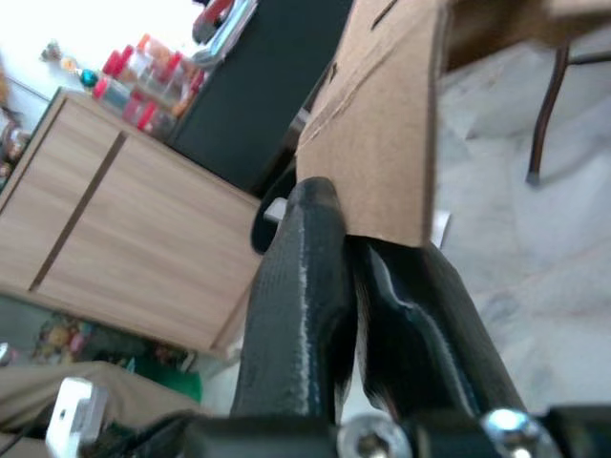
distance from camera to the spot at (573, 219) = 30.1in
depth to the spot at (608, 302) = 25.6in
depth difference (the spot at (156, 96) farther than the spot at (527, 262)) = 20.2in
